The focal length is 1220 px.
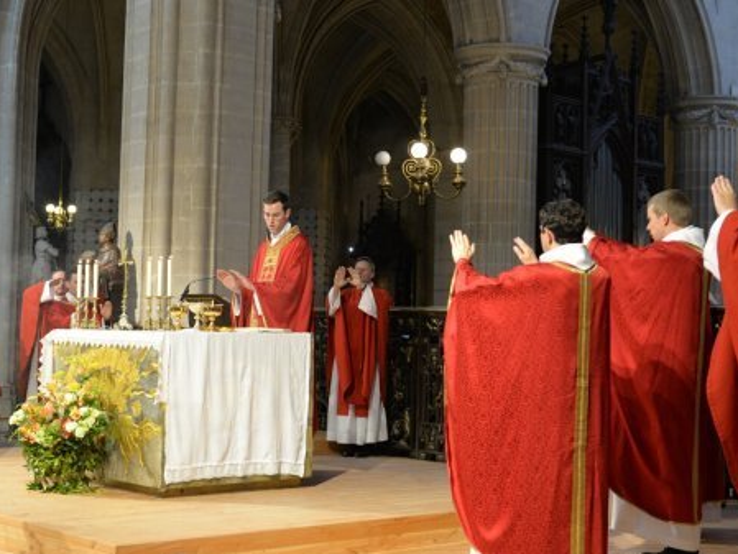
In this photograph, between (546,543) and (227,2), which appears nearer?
(546,543)

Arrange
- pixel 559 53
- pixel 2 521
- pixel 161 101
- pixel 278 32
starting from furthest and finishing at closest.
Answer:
pixel 559 53 → pixel 278 32 → pixel 161 101 → pixel 2 521

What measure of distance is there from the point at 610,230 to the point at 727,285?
1240cm

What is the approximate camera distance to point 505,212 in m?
15.0

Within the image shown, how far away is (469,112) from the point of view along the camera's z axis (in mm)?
15239

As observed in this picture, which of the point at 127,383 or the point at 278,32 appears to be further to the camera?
the point at 278,32

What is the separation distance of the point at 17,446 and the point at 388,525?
4.99 metres

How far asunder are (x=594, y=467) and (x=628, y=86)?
12780mm

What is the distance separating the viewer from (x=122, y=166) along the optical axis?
1015 cm

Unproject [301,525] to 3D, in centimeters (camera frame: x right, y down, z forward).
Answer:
(-36, 131, 646)

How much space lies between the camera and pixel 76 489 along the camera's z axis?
7.40 metres

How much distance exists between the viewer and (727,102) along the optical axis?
58.6 feet

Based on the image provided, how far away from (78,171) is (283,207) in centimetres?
1398

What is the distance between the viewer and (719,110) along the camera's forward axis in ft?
58.5

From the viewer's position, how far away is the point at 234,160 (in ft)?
32.7

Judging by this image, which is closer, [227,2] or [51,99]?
[227,2]

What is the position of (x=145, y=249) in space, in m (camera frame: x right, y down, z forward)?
(-1.77, -0.22, 9.61)

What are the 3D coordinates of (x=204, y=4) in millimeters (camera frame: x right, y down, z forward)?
(-1327, -2204, 9816)

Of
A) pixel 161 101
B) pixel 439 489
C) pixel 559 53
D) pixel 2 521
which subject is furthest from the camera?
pixel 559 53

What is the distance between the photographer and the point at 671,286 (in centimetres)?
651

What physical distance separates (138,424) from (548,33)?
9.78 m

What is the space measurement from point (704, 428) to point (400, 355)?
3.92 metres

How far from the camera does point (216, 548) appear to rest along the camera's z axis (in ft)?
19.7
